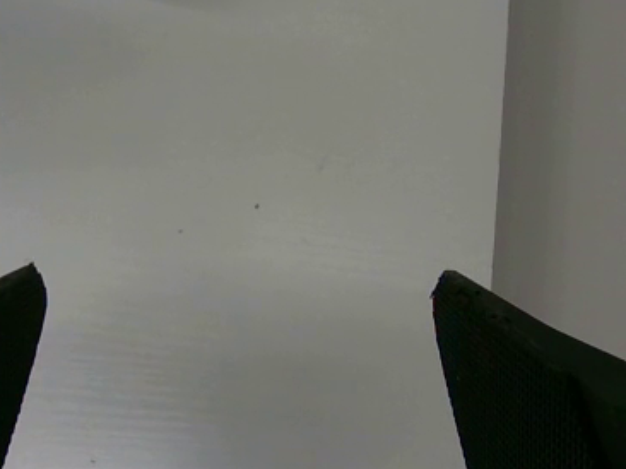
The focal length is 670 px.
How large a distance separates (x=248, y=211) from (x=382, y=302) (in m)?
0.09

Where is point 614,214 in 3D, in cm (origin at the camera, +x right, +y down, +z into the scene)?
(16.2, -1.1, 37.3)

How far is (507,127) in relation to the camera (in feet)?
1.38

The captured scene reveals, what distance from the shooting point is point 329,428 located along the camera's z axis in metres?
0.35

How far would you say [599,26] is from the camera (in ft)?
1.29

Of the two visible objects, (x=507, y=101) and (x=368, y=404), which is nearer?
(x=368, y=404)

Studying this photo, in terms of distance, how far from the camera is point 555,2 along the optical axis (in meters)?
0.41

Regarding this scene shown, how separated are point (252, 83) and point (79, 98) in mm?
85

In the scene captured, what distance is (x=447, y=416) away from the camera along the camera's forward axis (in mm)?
385

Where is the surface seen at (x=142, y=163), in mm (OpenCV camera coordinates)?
(-79, -33, 304)

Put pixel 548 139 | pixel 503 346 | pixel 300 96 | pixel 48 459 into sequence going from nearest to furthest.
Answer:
pixel 503 346, pixel 48 459, pixel 300 96, pixel 548 139

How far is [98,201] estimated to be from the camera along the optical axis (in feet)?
0.96

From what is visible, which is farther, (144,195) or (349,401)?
(349,401)

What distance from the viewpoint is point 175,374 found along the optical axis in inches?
12.24

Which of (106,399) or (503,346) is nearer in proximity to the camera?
(503,346)

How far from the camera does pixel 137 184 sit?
11.92 inches

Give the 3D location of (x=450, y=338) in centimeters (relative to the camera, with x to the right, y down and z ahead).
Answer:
(2.7, 2.1, 13.8)

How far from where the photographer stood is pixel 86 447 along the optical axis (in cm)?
29.2

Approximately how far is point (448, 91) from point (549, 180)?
0.270 ft

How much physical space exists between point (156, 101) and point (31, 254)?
0.292 ft

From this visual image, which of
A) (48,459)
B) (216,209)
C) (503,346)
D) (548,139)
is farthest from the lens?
(548,139)

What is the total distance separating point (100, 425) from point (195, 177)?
120mm

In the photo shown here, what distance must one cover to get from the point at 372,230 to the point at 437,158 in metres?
0.06
